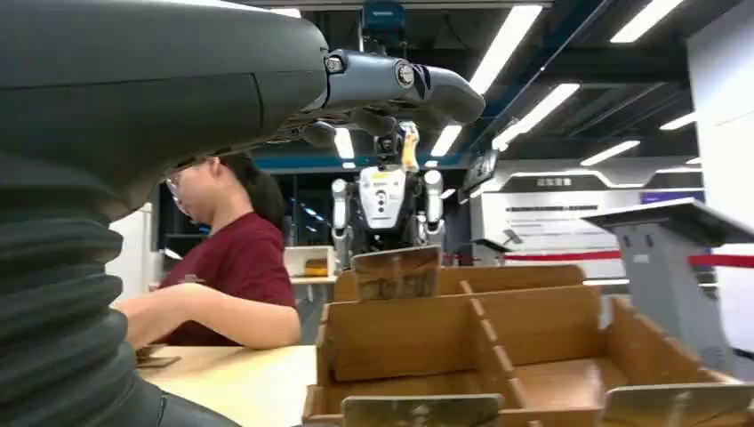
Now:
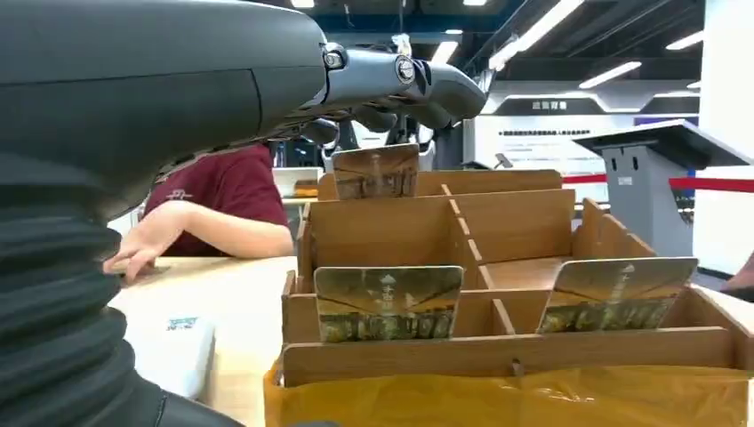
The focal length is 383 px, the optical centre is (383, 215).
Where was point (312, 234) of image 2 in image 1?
[331, 338]
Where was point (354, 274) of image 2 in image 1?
[384, 404]
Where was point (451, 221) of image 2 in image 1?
[474, 322]
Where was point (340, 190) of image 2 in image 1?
[360, 291]
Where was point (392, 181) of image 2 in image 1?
[413, 281]
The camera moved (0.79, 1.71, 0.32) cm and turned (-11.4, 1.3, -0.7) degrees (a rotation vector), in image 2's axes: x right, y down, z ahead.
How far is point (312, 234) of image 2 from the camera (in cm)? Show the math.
Match in image 1: (331, 338)
Lens distortion: small
Without the rotation = (331, 338) rotated by (11.4, -1.3, 0.7) degrees = (323, 258)
Disparity in y = 258 - 234 = 24 px
Pixels from centre = 258 - 215 = 43 px
Depth = (focal length × move down - pixels from centre × move ahead) / disparity = (383 × 1.71 - 43 × 0.32) / 24 = (654.93 - 13.76) / 24 = 641.17 / 24 = 26.7 cm
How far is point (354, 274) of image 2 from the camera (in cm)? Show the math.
Match in image 1: (384, 404)
Lens distortion: small
Without the rotation = (384, 404) rotated by (11.4, -1.3, 0.7) degrees = (374, 317)
Disparity in y = 317 - 274 = 43 px
Pixels from centre = 317 - 215 = 102 px
Depth = (focal length × move down - pixels from centre × move ahead) / disparity = (383 × 1.71 - 102 × 0.32) / 43 = (654.93 - 32.64) / 43 = 622.29 / 43 = 14.5 cm
